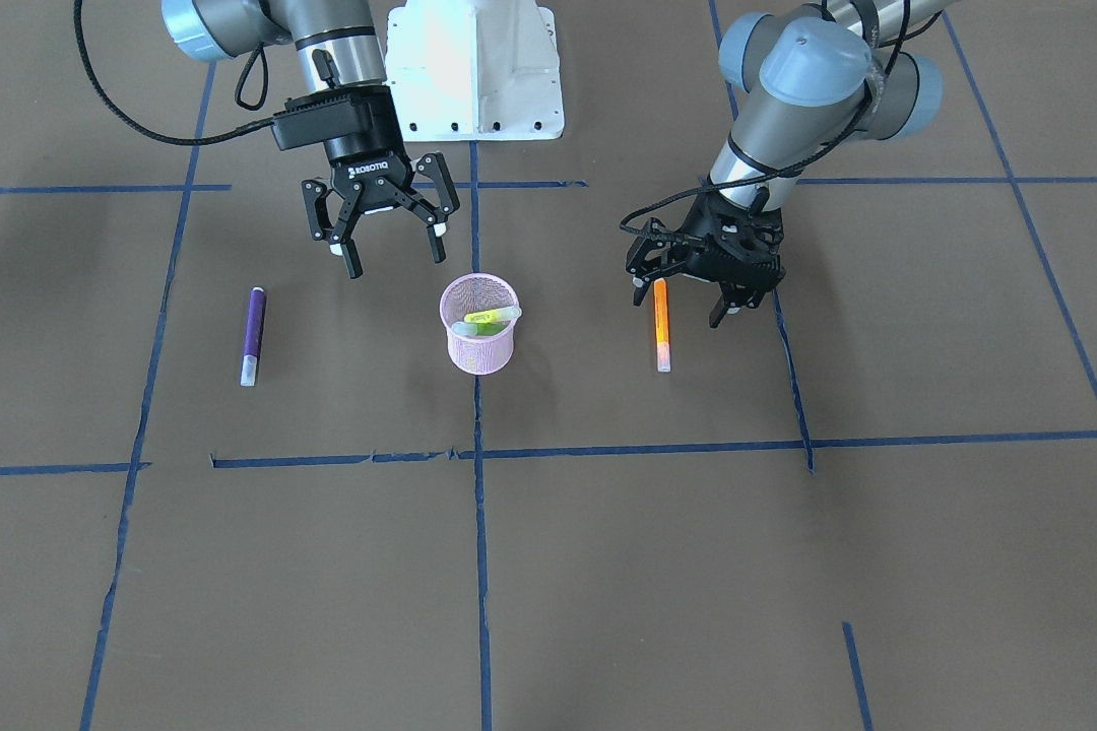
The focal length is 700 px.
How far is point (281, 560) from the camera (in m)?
0.777
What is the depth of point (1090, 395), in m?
0.901
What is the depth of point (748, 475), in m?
0.840
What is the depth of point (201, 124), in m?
1.014
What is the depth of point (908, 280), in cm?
96.4
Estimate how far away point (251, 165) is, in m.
0.992
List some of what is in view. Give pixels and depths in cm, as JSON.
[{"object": "yellow highlighter pen", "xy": [488, 316], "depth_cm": 83.6}, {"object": "orange highlighter pen", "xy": [660, 286], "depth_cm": 93.0}, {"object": "purple highlighter pen", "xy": [255, 323], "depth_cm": 88.1}, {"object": "pink mesh pen holder", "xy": [466, 294], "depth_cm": 86.0}]
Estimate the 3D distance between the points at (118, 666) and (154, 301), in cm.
43.4
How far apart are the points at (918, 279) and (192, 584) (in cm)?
99.1
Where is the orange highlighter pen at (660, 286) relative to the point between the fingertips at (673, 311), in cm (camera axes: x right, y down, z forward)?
1.0, -4.4, 13.2
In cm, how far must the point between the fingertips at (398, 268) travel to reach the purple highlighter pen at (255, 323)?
26.8
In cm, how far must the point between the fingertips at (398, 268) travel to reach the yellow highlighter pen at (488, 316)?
15.0
